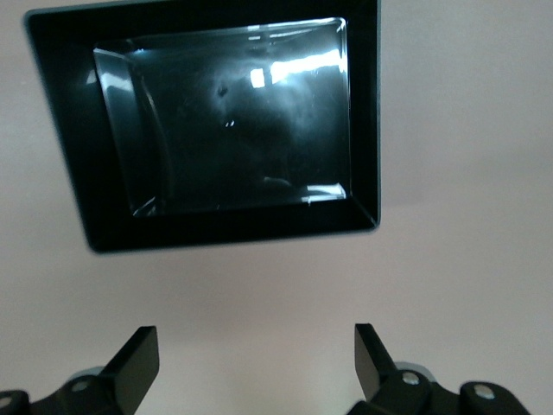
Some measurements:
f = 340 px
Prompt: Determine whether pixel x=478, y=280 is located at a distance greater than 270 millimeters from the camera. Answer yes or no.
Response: Yes

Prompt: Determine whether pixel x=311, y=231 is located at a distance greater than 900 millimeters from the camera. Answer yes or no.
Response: No

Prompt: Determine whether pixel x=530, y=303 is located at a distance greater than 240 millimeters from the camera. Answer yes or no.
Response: Yes

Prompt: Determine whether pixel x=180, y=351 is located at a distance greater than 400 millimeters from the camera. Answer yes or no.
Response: Yes

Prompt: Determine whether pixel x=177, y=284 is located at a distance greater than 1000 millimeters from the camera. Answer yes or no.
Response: No

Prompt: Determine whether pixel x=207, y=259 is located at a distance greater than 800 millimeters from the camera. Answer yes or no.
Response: No

